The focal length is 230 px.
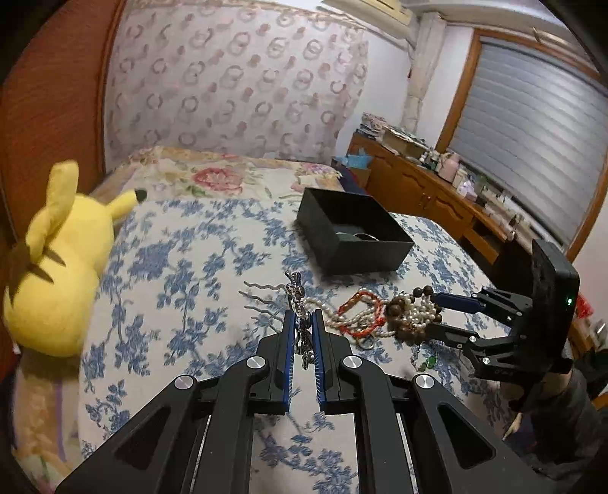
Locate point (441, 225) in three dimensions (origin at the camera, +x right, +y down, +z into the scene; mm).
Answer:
(929, -226, 1370)

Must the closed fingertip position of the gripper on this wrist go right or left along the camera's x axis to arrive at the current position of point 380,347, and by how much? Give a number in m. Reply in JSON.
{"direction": "right", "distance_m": 0.082}

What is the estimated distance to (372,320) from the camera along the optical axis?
0.794 feet

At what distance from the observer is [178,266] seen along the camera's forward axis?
23.6 cm

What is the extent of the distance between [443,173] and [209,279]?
1.88 metres

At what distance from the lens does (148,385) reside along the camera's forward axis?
13.6 cm

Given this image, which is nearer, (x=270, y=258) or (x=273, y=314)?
(x=273, y=314)

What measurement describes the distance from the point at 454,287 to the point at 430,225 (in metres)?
0.23

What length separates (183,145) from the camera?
168.0 centimetres

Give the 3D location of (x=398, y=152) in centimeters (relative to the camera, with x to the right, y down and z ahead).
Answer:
(78.4, -88.0, 168.5)

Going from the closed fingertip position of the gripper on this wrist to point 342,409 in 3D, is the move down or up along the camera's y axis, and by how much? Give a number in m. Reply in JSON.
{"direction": "down", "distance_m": 0.017}

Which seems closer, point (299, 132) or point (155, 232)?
point (155, 232)

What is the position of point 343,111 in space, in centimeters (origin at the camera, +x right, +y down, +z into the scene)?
(38.5, -142.2, 191.7)

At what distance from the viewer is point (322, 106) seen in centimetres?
184.1

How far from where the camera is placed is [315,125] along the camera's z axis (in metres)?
1.96

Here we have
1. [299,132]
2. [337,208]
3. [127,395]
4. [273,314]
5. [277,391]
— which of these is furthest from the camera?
[299,132]

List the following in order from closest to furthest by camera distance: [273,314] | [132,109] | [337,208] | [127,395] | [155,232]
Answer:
[127,395]
[273,314]
[155,232]
[337,208]
[132,109]

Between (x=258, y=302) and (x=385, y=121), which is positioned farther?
(x=385, y=121)

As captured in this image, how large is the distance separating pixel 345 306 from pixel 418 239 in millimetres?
283

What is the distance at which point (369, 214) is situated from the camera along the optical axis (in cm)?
39.1

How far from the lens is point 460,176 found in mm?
1392

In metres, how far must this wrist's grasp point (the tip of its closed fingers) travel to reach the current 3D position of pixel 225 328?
0.10

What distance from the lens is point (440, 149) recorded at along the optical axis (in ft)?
5.53

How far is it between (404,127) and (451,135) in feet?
1.58

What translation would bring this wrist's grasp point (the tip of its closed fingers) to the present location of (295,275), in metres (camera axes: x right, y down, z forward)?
(-0.005, -0.023, 0.031)

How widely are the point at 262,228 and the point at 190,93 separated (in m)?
1.90

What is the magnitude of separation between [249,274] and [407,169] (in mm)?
1757
